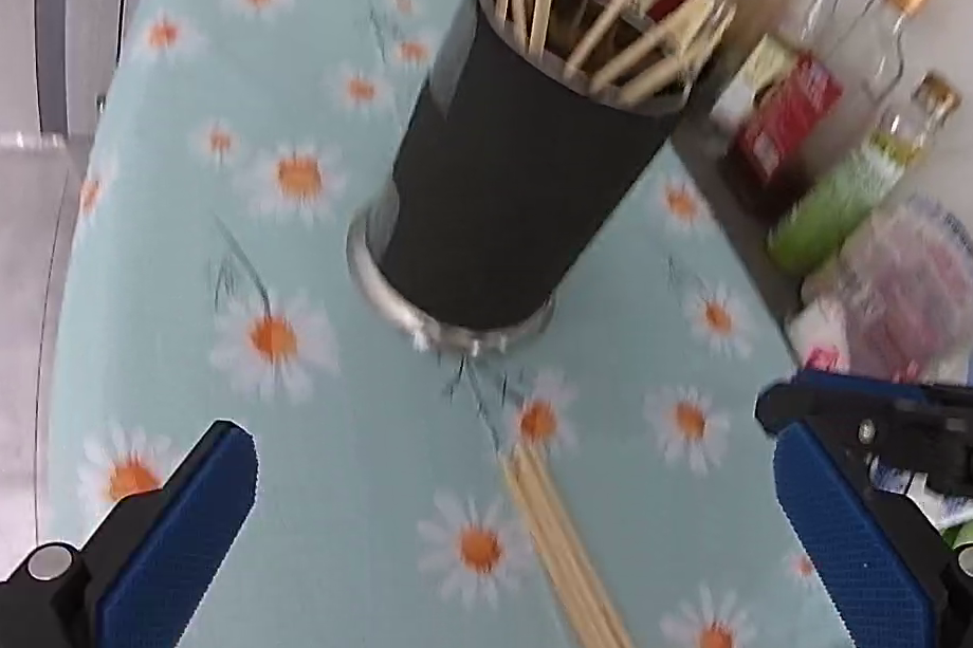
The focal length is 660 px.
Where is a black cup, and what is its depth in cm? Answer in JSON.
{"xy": [515, 165], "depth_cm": 25.0}
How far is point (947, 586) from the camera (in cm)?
6.2
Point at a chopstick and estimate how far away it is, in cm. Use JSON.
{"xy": [603, 637], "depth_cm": 25.3}
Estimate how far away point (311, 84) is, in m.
0.411
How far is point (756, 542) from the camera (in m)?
0.325
